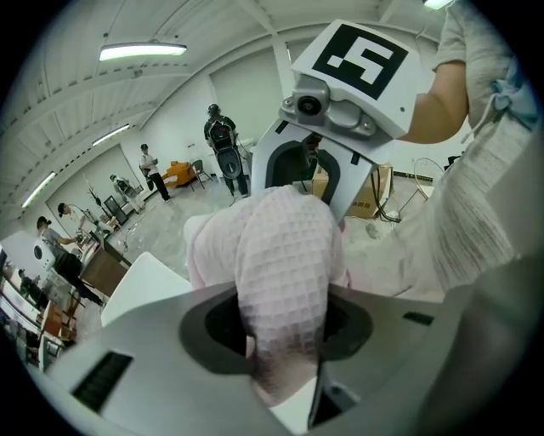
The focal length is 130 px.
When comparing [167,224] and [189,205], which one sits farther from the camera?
[189,205]

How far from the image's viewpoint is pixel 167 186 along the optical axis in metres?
3.844

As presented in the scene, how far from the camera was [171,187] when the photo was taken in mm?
4127

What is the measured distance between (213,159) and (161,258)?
7.547ft

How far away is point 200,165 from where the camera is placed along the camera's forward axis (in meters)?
2.998

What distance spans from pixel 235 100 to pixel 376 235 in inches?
136.42

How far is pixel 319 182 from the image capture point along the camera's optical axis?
4.310ft

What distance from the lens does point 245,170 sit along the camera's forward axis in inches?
105.70

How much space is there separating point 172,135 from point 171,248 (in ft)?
12.055

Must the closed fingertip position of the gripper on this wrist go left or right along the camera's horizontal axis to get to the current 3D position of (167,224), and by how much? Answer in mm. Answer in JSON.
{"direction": "left", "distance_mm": 2123}

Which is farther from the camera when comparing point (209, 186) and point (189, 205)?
point (209, 186)

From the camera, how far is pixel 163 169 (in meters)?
4.176

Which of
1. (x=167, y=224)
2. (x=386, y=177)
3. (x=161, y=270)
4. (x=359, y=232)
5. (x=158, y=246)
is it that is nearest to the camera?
(x=161, y=270)

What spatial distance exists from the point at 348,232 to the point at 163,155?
5963 millimetres

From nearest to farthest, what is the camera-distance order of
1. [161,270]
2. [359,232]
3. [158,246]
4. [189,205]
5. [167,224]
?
[161,270] < [359,232] < [158,246] < [167,224] < [189,205]

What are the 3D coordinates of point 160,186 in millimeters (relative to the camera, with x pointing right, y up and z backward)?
(-3121, 861, -2844)

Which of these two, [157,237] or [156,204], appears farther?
[156,204]

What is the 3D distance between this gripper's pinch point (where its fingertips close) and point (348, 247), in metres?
1.300

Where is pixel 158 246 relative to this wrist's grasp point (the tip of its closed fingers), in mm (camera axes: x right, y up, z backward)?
(-1931, -430, -1608)

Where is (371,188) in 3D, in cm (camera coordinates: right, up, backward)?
(97.5, 29.1, -107.6)

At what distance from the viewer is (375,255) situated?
3.281 ft

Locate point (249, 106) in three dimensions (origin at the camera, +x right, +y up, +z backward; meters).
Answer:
(-0.488, 2.358, -2.178)

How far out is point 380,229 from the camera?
118.7 centimetres

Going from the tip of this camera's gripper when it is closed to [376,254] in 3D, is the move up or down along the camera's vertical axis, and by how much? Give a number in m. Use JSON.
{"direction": "down", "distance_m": 0.294}

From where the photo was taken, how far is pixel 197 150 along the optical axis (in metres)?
3.150

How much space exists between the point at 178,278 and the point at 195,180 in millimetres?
4068

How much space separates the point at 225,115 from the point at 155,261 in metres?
3.208
